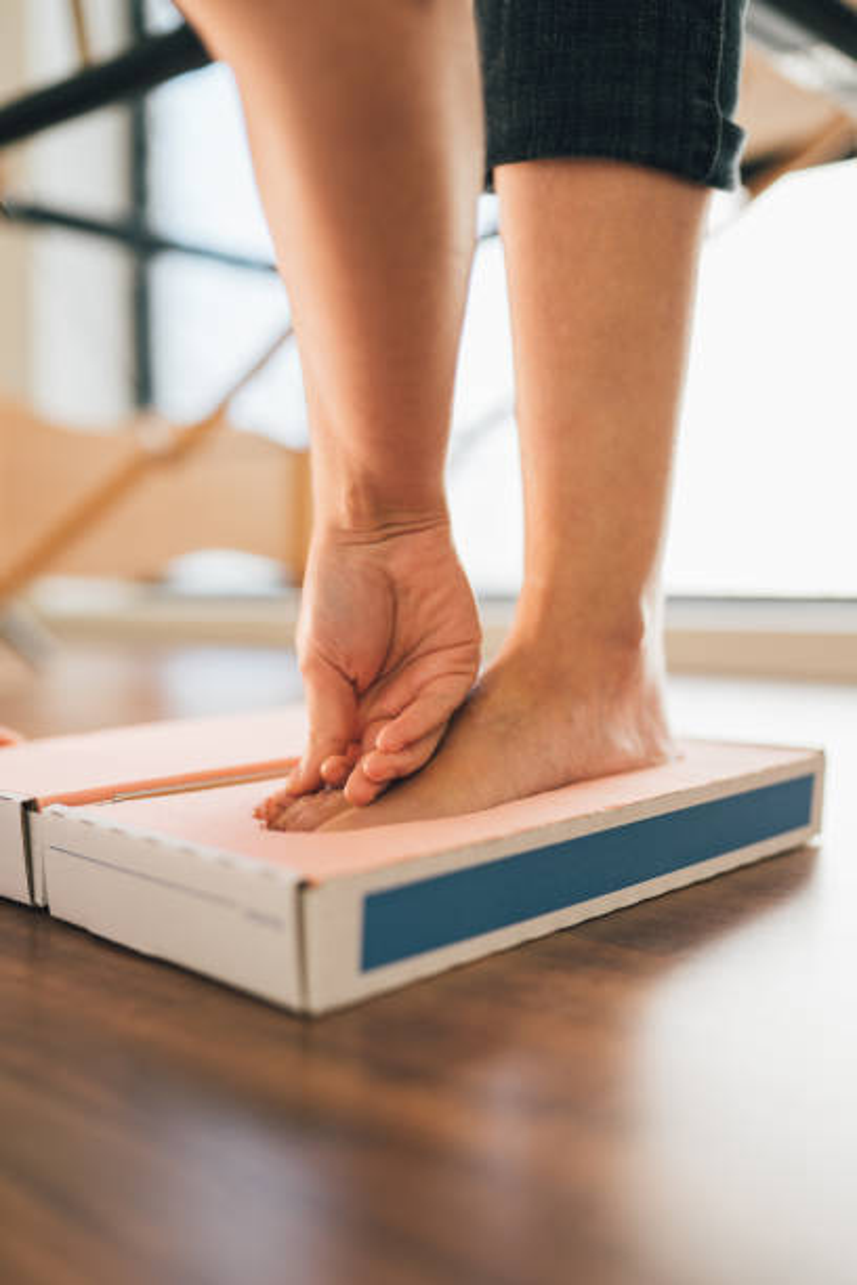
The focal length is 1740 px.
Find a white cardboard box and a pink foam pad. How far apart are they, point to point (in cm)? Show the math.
White cardboard box: pixel (414, 874), depth ≈ 68.1 cm
Pink foam pad: pixel (427, 836), depth ≈ 71.8 cm
Offset in the image plane ≈ 1.2 cm
Depth offset = 71.8 - 68.1 = 3.7 cm
Straight-line distance = √(offset in the image plane² + depth offset²) = √(1.2² + 3.7²) = 3.9 cm
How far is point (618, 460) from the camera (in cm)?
85.0
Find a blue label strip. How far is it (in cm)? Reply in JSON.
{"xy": [572, 870], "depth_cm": 75.4}
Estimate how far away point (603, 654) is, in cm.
86.3
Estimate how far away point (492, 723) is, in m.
0.815
